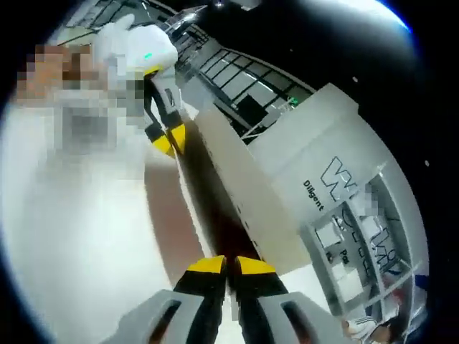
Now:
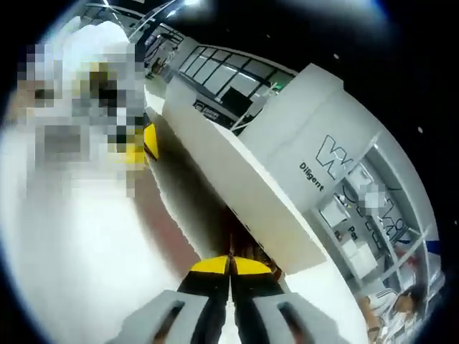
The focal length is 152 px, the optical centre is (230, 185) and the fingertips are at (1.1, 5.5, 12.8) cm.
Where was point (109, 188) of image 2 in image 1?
[128, 180]
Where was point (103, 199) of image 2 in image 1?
[121, 191]
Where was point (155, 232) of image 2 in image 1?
[163, 230]
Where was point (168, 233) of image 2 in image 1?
[174, 233]
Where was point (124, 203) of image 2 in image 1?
[140, 199]
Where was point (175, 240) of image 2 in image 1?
[179, 240]
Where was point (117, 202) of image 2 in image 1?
[134, 197]
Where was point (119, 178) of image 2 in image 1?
[139, 170]
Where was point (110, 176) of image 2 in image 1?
[130, 168]
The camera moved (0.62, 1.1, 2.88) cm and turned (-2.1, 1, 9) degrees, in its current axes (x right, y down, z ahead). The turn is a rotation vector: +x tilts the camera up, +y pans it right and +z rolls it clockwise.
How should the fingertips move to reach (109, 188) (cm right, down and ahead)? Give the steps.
Match in image 1: (128, 180)
Lens distortion: too large to triangulate
Estimated depth ≈ 14.9 cm
Right of the camera ≈ -15.7 cm
Down from the camera ≈ 0.3 cm
Offset = (right, down, depth) - fingertips = (-15.7, 0.3, 14.9) - (1.1, 5.5, 12.8) = (-16.8, -5.2, 2.1) cm
Between the fingers? no
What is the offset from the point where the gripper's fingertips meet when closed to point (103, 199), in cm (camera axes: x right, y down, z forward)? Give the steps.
Match in image 1: (121, 191)
Lens distortion: too large to triangulate
Estimated depth ≈ 13.4 cm
Right of the camera ≈ -15.3 cm
Down from the camera ≈ 1.7 cm
Offset = (right, down, depth) - fingertips = (-15.3, 1.7, 13.4) - (1.1, 5.5, 12.8) = (-16.4, -3.8, 0.6) cm
Between the fingers? no
